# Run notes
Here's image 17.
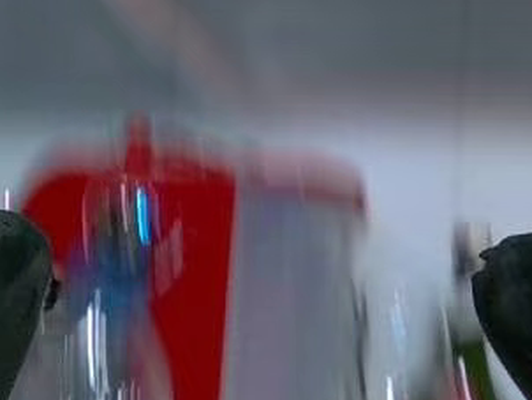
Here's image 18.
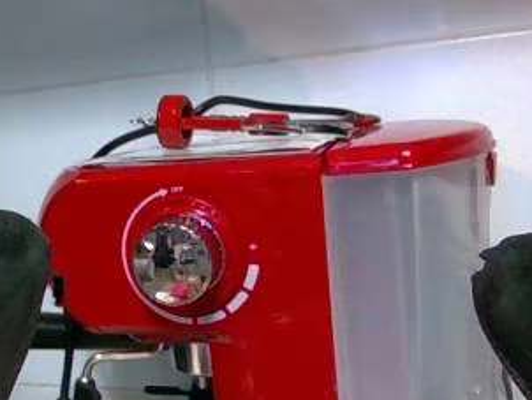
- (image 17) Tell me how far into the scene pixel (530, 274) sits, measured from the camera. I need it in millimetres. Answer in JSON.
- {"estimate_mm": 92}
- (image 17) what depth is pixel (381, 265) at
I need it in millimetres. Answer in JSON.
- {"estimate_mm": 660}
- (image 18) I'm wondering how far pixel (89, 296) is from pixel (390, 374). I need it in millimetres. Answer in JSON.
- {"estimate_mm": 160}
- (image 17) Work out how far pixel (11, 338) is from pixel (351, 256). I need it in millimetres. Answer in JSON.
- {"estimate_mm": 447}
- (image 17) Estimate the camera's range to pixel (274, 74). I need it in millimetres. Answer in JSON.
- {"estimate_mm": 727}
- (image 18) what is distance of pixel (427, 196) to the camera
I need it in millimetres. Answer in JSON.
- {"estimate_mm": 331}
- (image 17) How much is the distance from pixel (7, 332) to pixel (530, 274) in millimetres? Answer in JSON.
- {"estimate_mm": 65}
